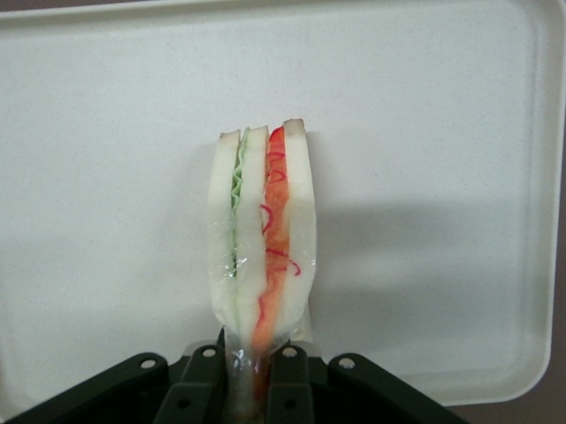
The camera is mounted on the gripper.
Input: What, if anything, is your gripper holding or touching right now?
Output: It is gripping the lower end of a sandwich's clear plastic wrapping.
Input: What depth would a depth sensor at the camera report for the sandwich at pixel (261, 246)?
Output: 135 millimetres
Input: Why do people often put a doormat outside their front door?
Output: It lets people wipe dirt and water off their shoes before coming inside.
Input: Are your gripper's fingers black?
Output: Yes, they are black.
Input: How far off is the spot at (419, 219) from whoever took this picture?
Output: 218 millimetres
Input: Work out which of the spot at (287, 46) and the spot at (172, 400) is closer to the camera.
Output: the spot at (172, 400)
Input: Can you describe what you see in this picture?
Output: A sandwich in clear wrapping, with green and reddish-orange fillings, is at the black gripper's fingers above a pale rectangular tray.
